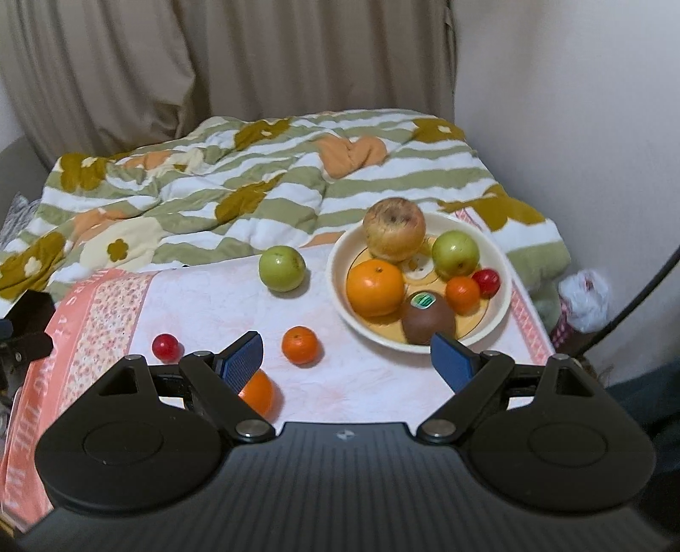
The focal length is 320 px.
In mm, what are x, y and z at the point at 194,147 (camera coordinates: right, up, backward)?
(-557, 432, -1030)

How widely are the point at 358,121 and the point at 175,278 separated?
96.9 cm

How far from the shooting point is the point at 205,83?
112.3 cm

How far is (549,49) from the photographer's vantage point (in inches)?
22.07

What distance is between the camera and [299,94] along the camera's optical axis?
1.272 metres

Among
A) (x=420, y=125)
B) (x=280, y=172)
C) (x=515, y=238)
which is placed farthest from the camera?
(x=420, y=125)

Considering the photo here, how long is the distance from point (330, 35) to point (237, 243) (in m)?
1.020

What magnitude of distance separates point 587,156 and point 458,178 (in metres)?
0.367

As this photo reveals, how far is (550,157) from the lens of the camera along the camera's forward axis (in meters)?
0.722

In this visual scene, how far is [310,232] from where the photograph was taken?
716mm

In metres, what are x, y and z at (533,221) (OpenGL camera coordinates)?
(0.365, 0.081, -0.533)

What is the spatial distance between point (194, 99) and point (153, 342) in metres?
1.259

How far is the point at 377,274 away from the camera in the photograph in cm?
30.1

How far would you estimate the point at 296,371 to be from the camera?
29.2cm

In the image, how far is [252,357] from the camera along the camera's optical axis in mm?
116

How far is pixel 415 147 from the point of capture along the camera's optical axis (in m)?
0.939

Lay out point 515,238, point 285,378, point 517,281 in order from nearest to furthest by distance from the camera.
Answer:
1. point 285,378
2. point 517,281
3. point 515,238

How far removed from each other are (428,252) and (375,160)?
0.599 m

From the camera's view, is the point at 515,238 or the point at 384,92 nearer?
the point at 515,238

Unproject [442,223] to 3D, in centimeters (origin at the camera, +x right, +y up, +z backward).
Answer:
(12.3, 5.0, -38.7)

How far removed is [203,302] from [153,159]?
91.2cm

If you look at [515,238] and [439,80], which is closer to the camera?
[515,238]

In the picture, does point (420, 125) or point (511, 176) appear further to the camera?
point (420, 125)
